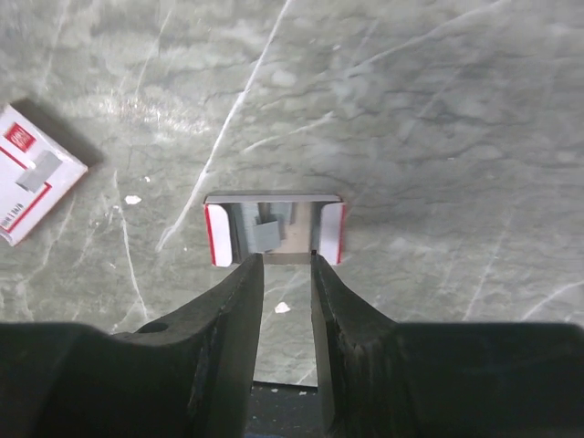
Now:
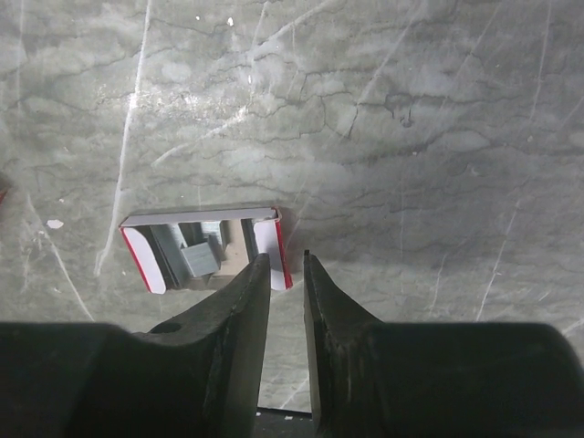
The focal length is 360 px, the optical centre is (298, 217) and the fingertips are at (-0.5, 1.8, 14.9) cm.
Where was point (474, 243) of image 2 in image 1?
[482, 231]
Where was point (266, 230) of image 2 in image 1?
[333, 211]
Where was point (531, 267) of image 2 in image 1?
[519, 253]
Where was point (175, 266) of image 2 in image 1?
[241, 242]
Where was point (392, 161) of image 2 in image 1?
[434, 163]
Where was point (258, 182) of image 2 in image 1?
[328, 173]
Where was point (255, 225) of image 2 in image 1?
[324, 207]
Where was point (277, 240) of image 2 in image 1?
[339, 221]
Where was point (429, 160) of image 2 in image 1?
[460, 164]
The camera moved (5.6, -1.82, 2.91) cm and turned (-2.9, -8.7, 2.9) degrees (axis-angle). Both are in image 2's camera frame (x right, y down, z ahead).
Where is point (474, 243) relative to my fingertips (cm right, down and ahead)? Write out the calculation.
In image 1: (482, 231)
Lens distortion: small
With the camera's turn undone = (482, 231) rotated by (2.9, 8.7, -2.9) degrees = (557, 202)
Disparity in x = 557 - 474 = 83 px
Pixels from centre = 557 - 298 = 259 px
Depth = (focal length × move right - pixels from centre × move ahead) / disparity = (360 × 5.6 - 259 × 2.91) / 83 = (2016 - 753.69) / 83 = 1262.31 / 83 = 15.2 cm
Right of the camera = (x - centre x) × depth / focal length = (474 - 298) × 15.2 / 360 = 7.4 cm
Down from the camera = (y - centre y) × depth / focal length = (243 - 217) × 15.2 / 360 = 1.1 cm
From the fingertips = (right, down, depth) - fingertips = (7.4, 1.1, 15.2) - (-0.5, 1.8, 14.9) = (7.9, -0.7, 0.3) cm
Is that point where the fingertips would close? no
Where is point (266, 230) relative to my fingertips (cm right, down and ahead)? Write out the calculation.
In image 1: (333, 211)
Lens distortion: small
With the camera's turn undone = (333, 211) rotated by (2.9, 8.7, -2.9) degrees = (389, 189)
Disparity in x = 389 - 266 = 123 px
Pixels from centre = 389 - 298 = 91 px
Depth = (focal length × move right - pixels from centre × move ahead) / disparity = (360 × 5.6 - 91 × 2.91) / 123 = (2016 - 264.81) / 123 = 1751.19 / 123 = 14.2 cm
Right of the camera = (x - centre x) × depth / focal length = (266 - 298) × 14.2 / 360 = -1.3 cm
Down from the camera = (y - centre y) × depth / focal length = (230 - 217) × 14.2 / 360 = 0.5 cm
From the fingertips = (right, down, depth) - fingertips = (-1.3, 0.5, 14.2) - (-0.5, 1.8, 14.9) = (-0.8, -1.3, -0.7) cm
Is that point where the fingertips would close? maybe
